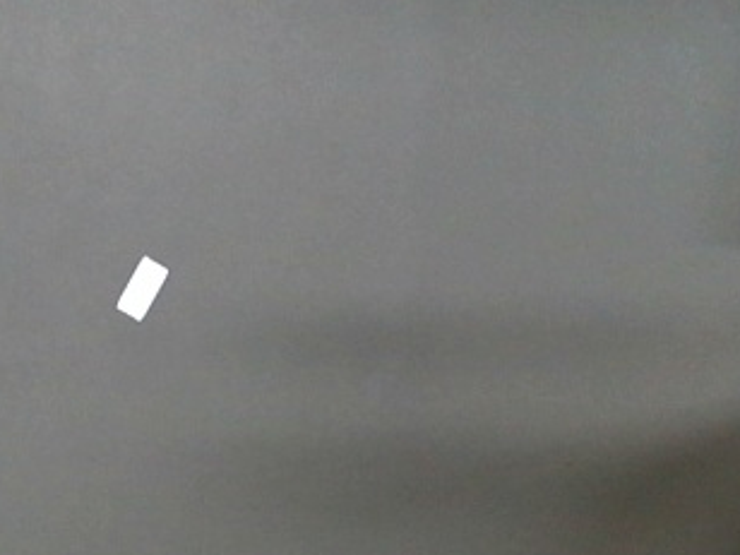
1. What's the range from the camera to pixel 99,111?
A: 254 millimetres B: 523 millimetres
B
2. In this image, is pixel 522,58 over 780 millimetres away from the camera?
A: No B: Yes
A
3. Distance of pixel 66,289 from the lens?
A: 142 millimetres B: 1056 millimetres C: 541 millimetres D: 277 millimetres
C
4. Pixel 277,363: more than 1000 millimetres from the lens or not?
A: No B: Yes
A
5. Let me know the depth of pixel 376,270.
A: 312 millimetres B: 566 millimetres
B
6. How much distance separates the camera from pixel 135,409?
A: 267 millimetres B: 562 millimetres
B
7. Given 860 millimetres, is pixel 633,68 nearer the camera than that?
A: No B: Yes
B
